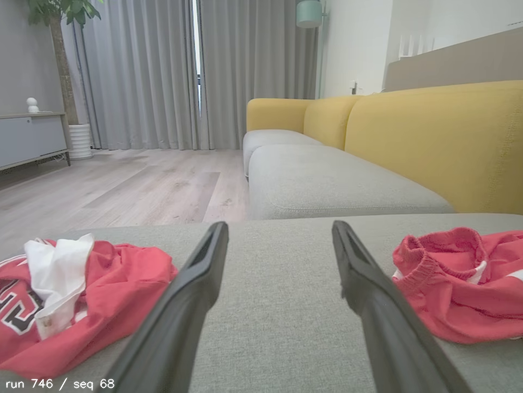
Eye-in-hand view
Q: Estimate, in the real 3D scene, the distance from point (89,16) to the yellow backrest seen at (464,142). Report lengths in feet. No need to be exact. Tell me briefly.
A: They're about 11 ft apart.
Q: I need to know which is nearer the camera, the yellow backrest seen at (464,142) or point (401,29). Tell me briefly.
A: Going with the yellow backrest seen at (464,142).
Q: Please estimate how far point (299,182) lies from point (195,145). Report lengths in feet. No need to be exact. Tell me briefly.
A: Roughly 10 ft in a straight line.
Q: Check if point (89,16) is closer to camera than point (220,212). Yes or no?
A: no
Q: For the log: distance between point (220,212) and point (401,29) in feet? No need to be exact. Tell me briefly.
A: Estimated: 5 ft.
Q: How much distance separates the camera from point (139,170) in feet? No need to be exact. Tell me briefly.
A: Point (139,170) sits about 8 ft away.
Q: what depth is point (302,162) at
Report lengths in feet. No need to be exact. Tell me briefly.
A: Point (302,162) sits about 4 ft away.
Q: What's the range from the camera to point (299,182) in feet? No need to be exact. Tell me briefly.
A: Somewhere near 3 ft.
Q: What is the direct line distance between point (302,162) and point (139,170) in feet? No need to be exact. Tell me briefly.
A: 6 ft
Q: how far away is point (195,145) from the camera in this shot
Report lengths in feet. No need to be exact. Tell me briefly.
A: 12 ft.
